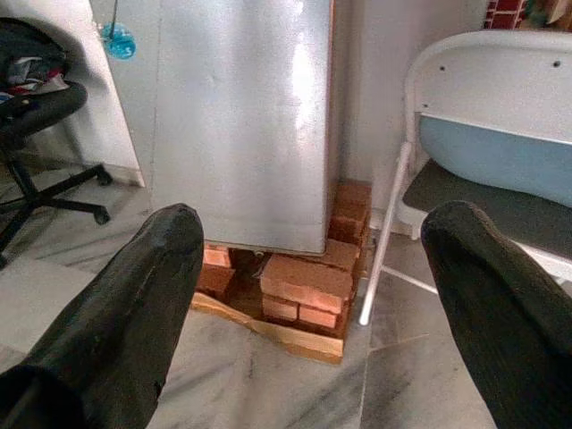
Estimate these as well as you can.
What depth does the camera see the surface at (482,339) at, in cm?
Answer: About 7.4 cm
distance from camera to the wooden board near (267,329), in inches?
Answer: About 36.1 in
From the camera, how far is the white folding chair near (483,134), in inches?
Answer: About 25.6 in
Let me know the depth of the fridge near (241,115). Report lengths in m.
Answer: About 0.695 m
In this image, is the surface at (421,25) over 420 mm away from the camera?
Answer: Yes
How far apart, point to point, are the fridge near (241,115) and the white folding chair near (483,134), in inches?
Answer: About 17.6 in
